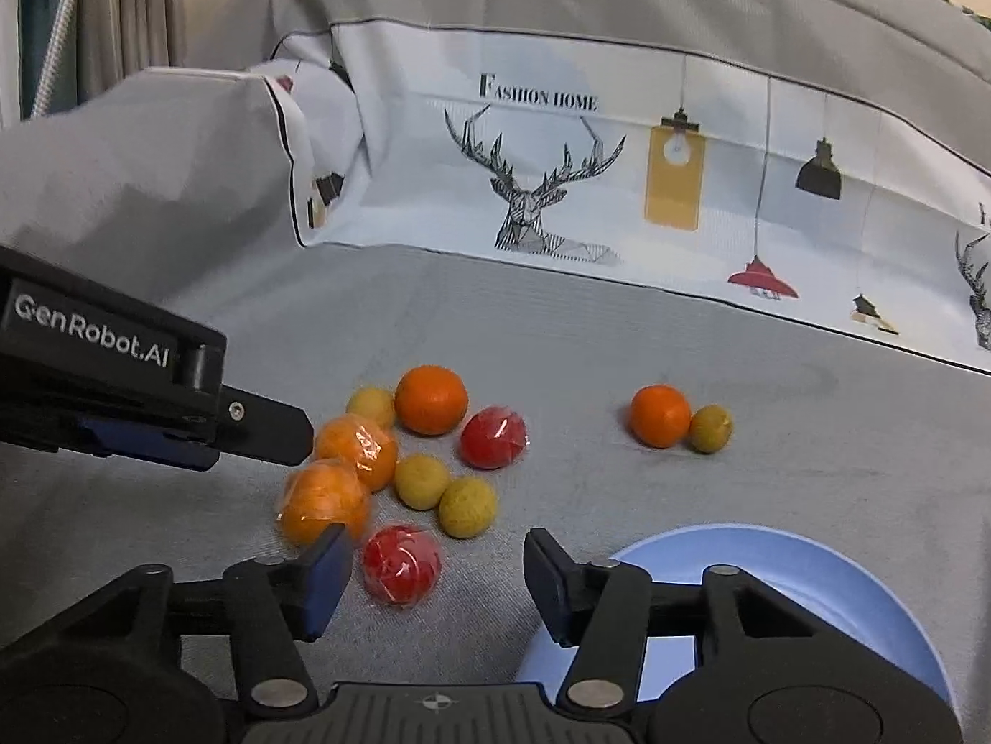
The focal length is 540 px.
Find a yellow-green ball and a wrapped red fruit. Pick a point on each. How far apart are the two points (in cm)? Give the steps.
Yellow-green ball: at (710, 429), depth ≈ 27.7 cm
Wrapped red fruit: at (403, 564), depth ≈ 19.6 cm
Gap in the image plane ≈ 17.3 cm
Depth gap = 27.7 - 19.6 = 8.1 cm
Straight-line distance = √(gap in the image plane² + depth gap²) = √(17.3² + 8.1²) = 19.1 cm
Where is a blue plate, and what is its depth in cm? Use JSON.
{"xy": [803, 576], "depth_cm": 19.2}
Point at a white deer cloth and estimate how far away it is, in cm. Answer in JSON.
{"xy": [588, 181], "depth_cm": 52.1}
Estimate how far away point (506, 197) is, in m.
0.54
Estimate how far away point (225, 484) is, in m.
0.25
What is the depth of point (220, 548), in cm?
21.9
